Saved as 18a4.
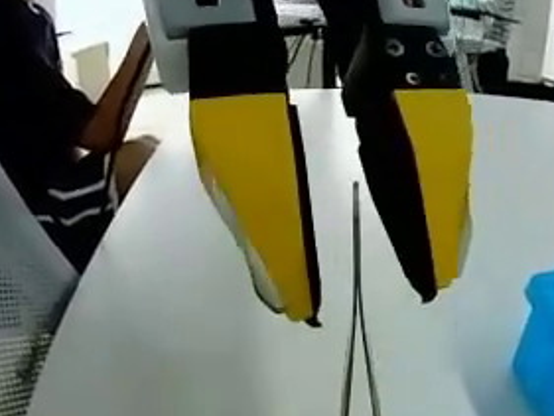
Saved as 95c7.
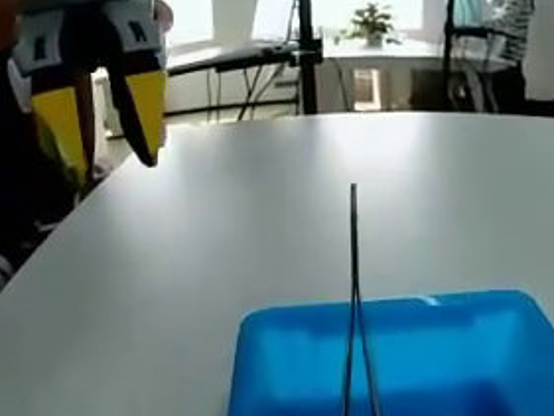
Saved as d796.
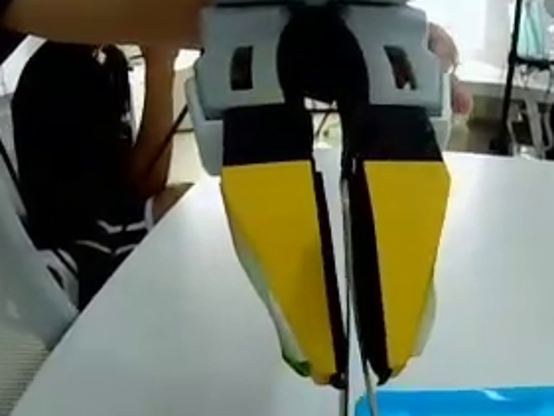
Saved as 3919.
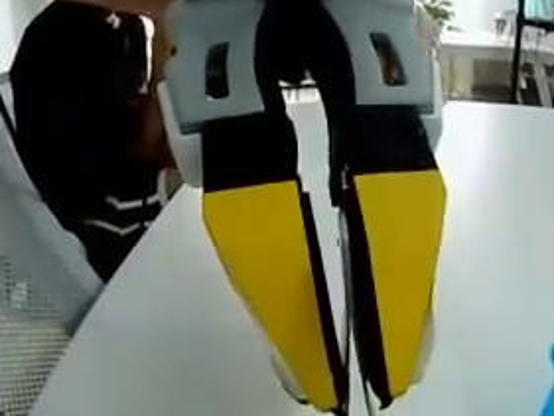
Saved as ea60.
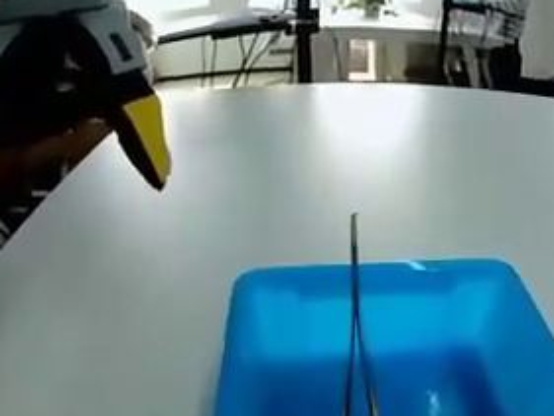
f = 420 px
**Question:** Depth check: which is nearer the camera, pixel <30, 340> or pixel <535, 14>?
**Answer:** pixel <30, 340>

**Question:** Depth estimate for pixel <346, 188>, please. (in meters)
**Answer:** 0.352

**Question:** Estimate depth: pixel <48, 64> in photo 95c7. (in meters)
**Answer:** 0.174

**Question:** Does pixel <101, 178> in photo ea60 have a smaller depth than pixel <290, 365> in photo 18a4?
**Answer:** No

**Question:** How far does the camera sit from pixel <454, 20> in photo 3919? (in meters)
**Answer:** 2.982

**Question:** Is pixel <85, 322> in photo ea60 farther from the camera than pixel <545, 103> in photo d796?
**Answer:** No

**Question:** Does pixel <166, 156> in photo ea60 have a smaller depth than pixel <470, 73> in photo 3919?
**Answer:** Yes

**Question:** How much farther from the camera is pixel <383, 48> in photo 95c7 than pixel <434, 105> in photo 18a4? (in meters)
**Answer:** 2.398

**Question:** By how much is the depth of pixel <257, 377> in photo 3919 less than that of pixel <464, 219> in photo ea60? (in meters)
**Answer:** 0.107

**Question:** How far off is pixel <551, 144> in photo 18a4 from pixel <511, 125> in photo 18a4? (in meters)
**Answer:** 0.081

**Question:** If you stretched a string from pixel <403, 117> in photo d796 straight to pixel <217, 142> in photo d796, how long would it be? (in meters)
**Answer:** 0.049

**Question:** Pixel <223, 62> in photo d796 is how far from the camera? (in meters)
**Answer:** 0.122

